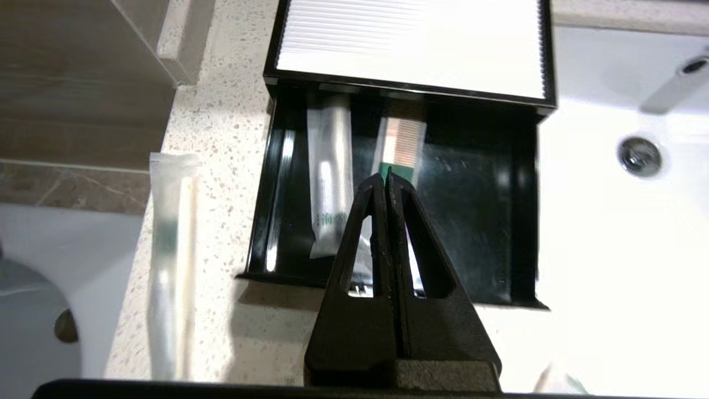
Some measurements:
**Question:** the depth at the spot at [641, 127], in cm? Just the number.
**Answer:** 49.4

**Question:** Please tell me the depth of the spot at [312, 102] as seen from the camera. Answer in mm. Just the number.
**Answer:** 294

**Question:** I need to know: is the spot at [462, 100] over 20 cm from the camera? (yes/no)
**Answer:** yes

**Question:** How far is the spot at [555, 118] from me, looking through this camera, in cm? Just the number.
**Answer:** 48.6

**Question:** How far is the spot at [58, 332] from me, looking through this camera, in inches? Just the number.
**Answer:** 19.8

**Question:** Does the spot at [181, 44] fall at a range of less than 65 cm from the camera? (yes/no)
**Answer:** yes

